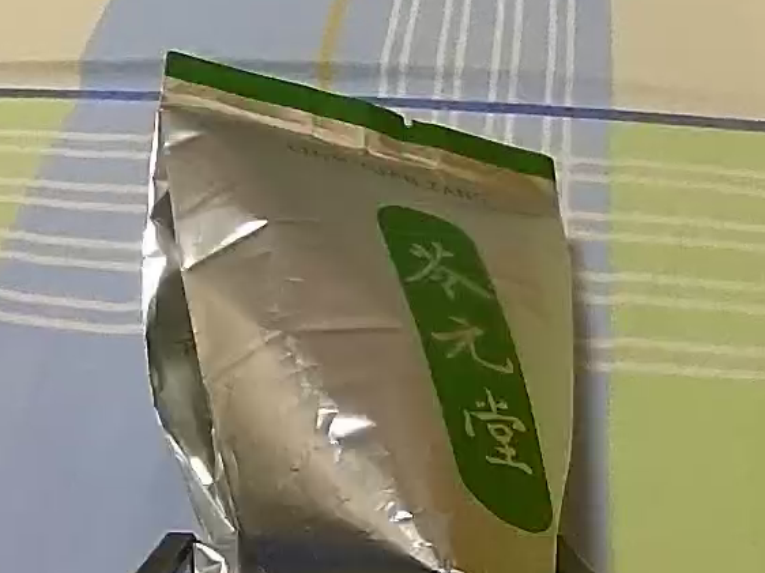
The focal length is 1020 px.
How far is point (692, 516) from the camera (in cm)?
18.8
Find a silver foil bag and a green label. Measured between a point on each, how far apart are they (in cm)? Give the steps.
Silver foil bag: at (354, 290), depth ~ 13.3 cm
Green label: at (452, 302), depth ~ 13.7 cm
Difference across the image ~ 1.3 cm
Depth difference = 13.7 - 13.3 = 0.4 cm
Straight-line distance = sqrt(difference across the image**2 + depth difference**2) = sqrt(1.3**2 + 0.4**2) = 1.4 cm
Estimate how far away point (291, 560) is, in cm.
11.4
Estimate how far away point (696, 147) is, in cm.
24.0
